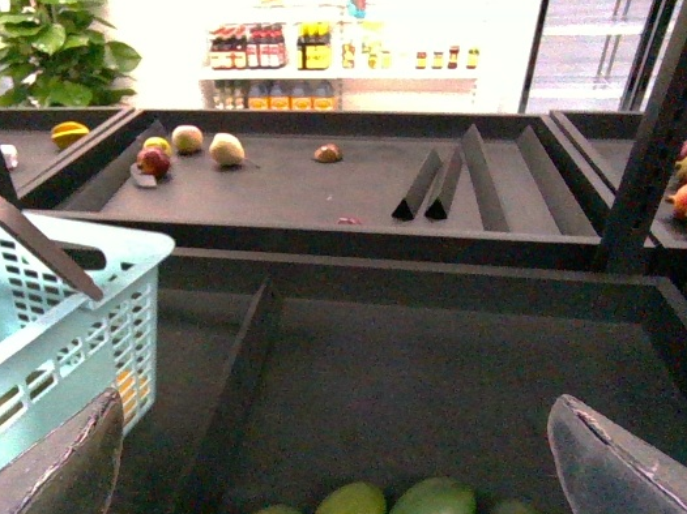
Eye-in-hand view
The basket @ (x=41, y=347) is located 349 mm from the end effector's fingertips.
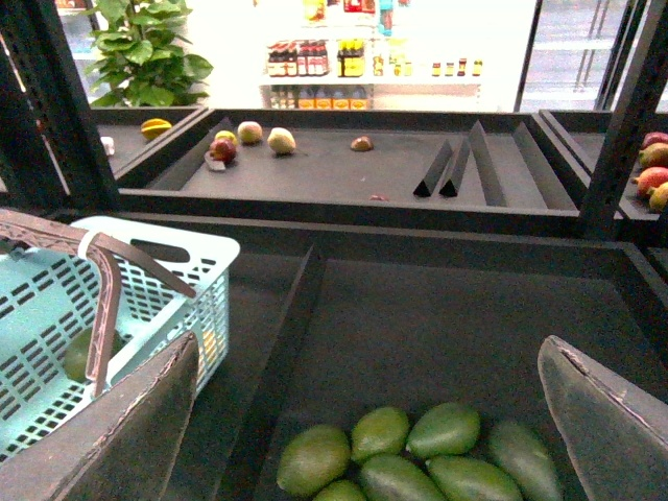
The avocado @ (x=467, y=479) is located 407 mm from the end effector's fingertips.
